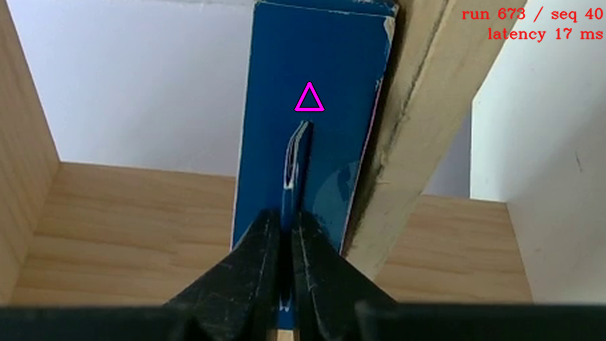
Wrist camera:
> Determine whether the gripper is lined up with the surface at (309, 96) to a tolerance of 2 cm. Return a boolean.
False
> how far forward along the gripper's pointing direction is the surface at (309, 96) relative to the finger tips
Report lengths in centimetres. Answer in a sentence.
Only counting the approach direction, the surface at (309, 96) is forward of the fingertip plane by 1.1 cm.
